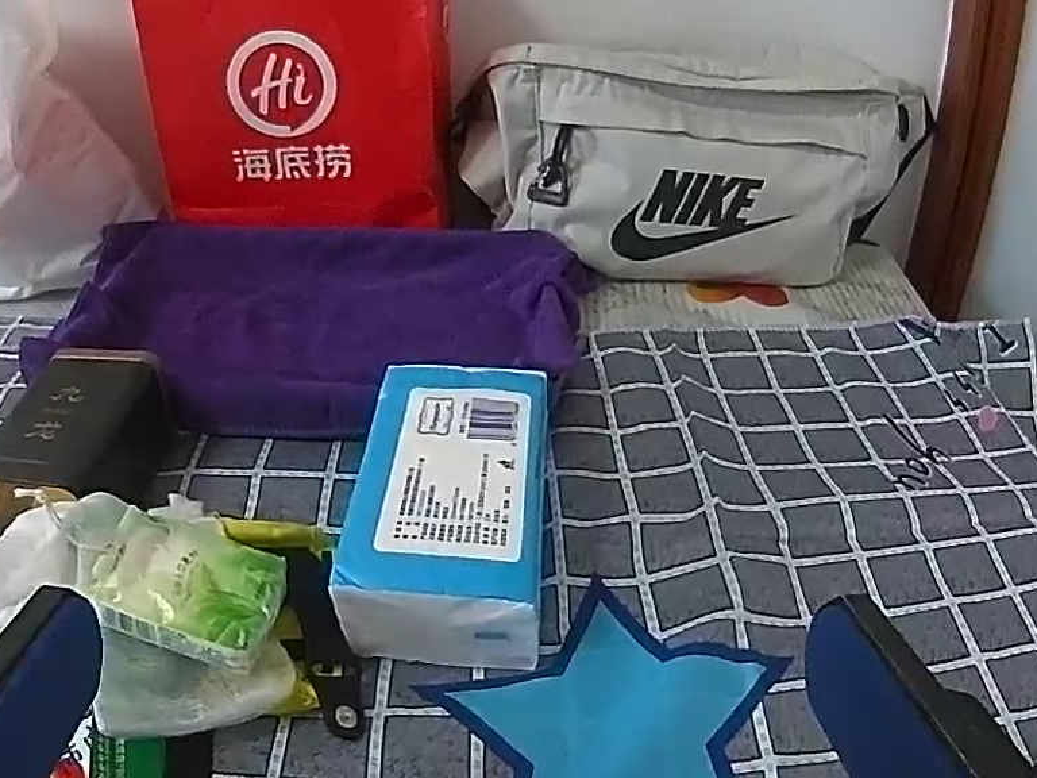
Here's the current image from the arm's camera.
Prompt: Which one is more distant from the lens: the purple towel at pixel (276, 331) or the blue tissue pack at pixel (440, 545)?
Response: the purple towel

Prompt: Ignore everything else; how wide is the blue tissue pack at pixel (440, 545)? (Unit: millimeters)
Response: 90mm

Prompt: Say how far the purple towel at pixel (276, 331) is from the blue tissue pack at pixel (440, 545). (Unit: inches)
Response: 11.1in

